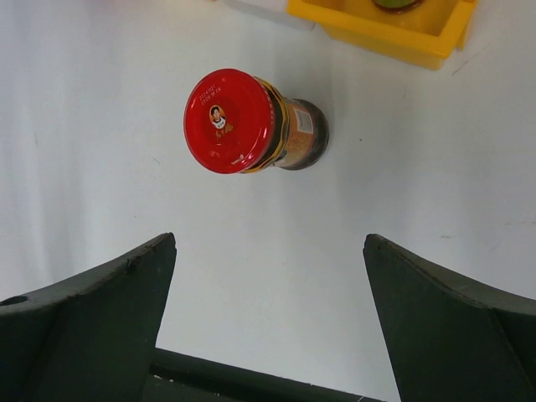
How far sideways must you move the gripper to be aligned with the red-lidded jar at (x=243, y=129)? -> Roughly 0.6 in to the left.
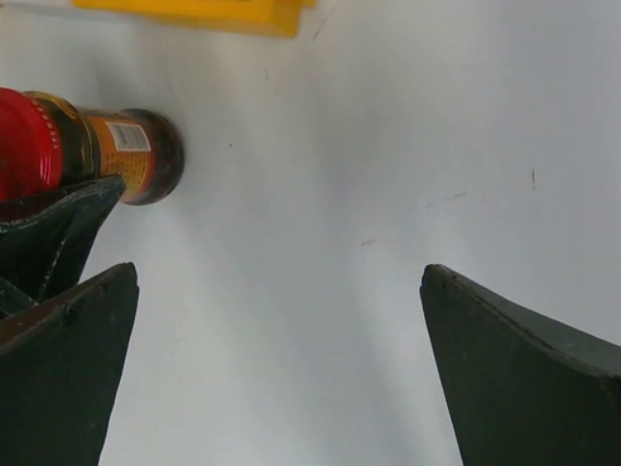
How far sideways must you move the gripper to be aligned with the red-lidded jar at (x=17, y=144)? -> Roughly 4.7 in to the left.
